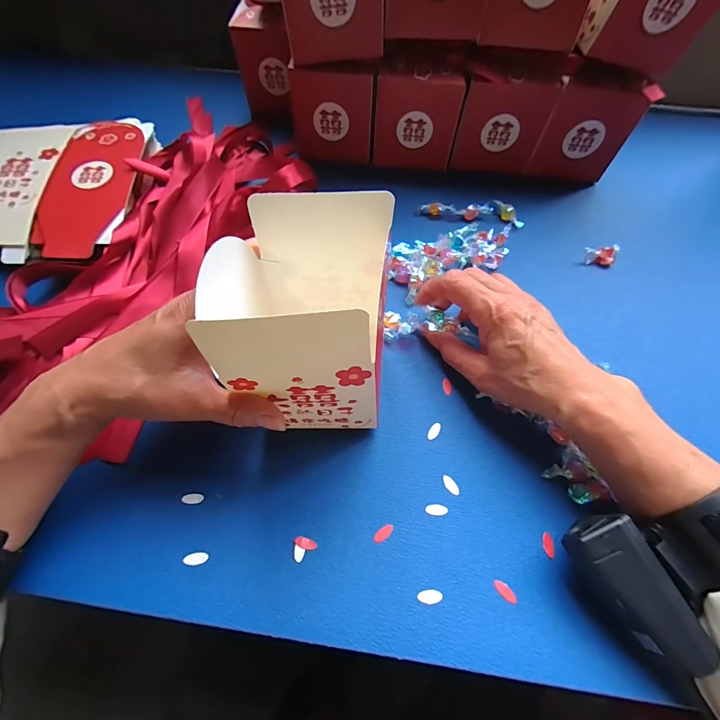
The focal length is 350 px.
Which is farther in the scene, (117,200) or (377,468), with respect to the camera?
(117,200)

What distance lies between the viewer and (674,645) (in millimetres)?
166

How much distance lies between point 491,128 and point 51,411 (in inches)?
16.65

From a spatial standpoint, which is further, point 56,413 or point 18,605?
point 18,605

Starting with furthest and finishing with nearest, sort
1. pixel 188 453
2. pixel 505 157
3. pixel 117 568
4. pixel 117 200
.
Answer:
pixel 505 157, pixel 117 200, pixel 188 453, pixel 117 568

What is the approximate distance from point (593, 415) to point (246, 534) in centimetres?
21.6

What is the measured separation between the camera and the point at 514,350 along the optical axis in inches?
8.65

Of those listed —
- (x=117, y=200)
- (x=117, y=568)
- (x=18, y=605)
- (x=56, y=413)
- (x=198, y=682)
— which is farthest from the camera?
(x=18, y=605)

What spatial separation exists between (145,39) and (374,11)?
16.99 inches

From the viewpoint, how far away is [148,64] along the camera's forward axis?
53.6 cm

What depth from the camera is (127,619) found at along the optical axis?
778 mm

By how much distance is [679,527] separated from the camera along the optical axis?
0.180 metres

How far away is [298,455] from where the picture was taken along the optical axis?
24.4cm

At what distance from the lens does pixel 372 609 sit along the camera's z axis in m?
0.196

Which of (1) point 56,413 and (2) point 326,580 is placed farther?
(2) point 326,580

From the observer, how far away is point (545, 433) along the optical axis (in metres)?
0.249

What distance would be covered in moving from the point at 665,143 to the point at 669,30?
8.28 inches

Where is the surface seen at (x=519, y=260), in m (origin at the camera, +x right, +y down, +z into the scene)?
(0.149, -0.093, 0.329)

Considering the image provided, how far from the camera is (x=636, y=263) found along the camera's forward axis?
332 millimetres

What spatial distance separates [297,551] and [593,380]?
203 mm

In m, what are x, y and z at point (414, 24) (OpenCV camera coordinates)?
(0.046, -0.287, 0.302)

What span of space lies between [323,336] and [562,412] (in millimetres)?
152

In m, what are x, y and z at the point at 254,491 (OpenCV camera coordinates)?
(-0.069, 0.086, 0.231)
